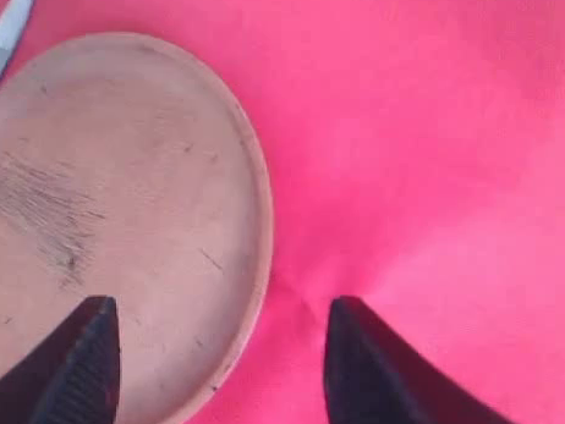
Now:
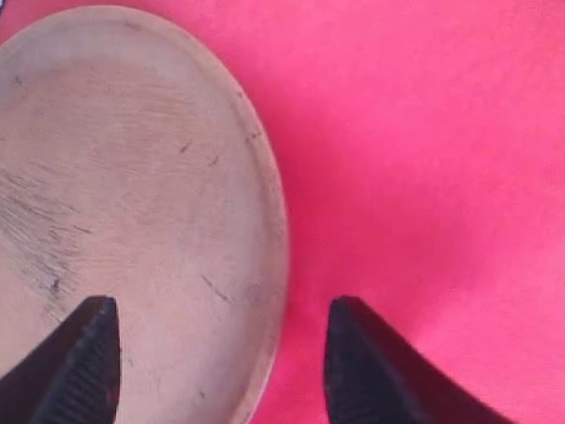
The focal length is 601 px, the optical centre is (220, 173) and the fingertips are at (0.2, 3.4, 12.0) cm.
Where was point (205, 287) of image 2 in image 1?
[203, 259]
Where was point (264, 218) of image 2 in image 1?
[254, 204]
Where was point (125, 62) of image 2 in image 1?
[139, 78]
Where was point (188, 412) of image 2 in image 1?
[187, 357]
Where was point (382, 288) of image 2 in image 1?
[346, 256]
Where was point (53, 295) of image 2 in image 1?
[69, 270]
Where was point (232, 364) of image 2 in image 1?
[225, 318]
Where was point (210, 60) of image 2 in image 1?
[213, 78]
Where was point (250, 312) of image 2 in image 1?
[240, 277]
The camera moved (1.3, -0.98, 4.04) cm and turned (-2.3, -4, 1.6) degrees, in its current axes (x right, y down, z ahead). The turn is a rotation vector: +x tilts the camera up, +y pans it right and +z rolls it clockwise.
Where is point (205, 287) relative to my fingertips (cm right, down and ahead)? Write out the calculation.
Same point in image 1: (203, 259)
Lens distortion: small
Without the rotation = (203, 259) rotated by (2.3, 4, -1.6) degrees = (247, 234)
Shift in y = 234 - 287 = -53 px
Pixels from centre = 234 - 173 = 61 px
Depth = (focal length · move down - pixels from centre · move ahead) / shift = (601 · (-0.98) - 61 · 4.04) / (-53) = (-588.98 - 246.44) / (-53) = -835.42 / (-53) = 15.8 cm
Right of the camera = (x - centre x) · depth / focal length = (205 - 220) · 15.8 / 601 = -0.4 cm
Down from the camera = (y - centre y) · depth / focal length = (287 - 173) · 15.8 / 601 = 3.0 cm
Offset = (right, down, depth) - fingertips = (-0.4, 3.0, 15.8) - (0.2, 3.4, 12.0) = (-0.6, -0.4, 3.8) cm
Is that point where the fingertips would close? no
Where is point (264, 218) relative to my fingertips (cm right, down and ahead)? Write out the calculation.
Same point in image 1: (254, 204)
Lens distortion: small
Without the rotation = (254, 204) rotated by (2.3, 4, -1.6) degrees = (297, 178)
Shift in y = 178 - 218 = -40 px
Pixels from centre = 178 - 173 = 5 px
Depth = (focal length · move down - pixels from centre · move ahead) / shift = (601 · (-0.98) - 5 · 4.04) / (-40) = (-588.98 - 20.2) / (-40) = -609.18 / (-40) = 15.2 cm
Right of the camera = (x - centre x) · depth / focal length = (264 - 220) · 15.2 / 601 = 1.1 cm
Down from the camera = (y - centre y) · depth / focal length = (218 - 173) · 15.2 / 601 = 1.1 cm
Offset = (right, down, depth) - fingertips = (1.1, 1.1, 15.2) - (0.2, 3.4, 12.0) = (0.9, -2.3, 3.2) cm
Is that point where the fingertips would close? no
